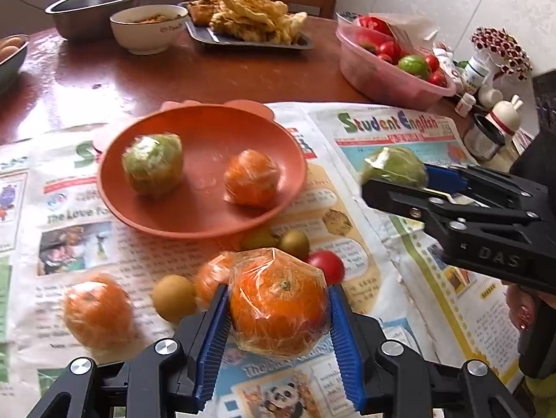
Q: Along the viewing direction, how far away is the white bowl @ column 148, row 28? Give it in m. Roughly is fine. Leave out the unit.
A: 0.29
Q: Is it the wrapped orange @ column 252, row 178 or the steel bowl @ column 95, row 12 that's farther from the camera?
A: steel bowl
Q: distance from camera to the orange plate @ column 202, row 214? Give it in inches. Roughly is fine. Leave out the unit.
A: 8
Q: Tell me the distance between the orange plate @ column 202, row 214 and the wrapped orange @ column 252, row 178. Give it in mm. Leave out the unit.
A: 45
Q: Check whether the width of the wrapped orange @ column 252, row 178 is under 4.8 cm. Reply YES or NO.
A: YES
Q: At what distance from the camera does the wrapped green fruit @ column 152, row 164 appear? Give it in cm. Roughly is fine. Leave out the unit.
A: 17
